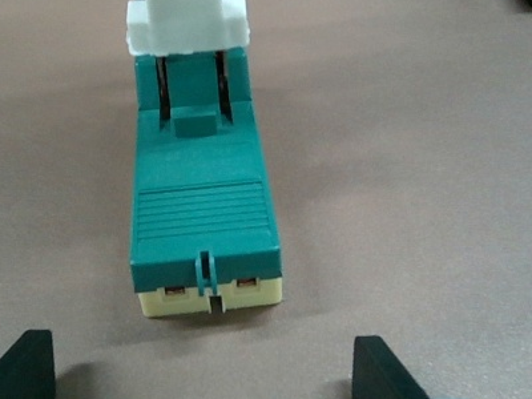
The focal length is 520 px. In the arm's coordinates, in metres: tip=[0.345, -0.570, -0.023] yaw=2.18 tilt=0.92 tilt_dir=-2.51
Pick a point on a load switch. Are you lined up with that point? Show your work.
Load switch: at (204, 208)
Where the gripper would land if lowered vertically: (205, 361)
Error right in the picture ≈ 0.001 m
Error up in the picture ≈ 0.028 m
Picture right, in the arm's axes = (cos(yaw), sin(yaw)) = (cos(2.18), sin(2.18)) = (-0.572, 0.820)
Picture up, in the arm's axes = (-sin(yaw), cos(yaw)) = (-0.820, -0.572)
Move = error right · picture right + error up · picture up = 0.001 · (-0.572, 0.820) + 0.028 · (-0.820, -0.572) = (-0.024, -0.015) m
Goal = tip + move = (0.345, -0.570) + (-0.024, -0.015) = (0.321, -0.585) m
Distance to move = √((-0.024)² + (-0.015)²) = 0.028 m
Lined up (within 0.02 m)? 0.028 ≥ 0.02, so no
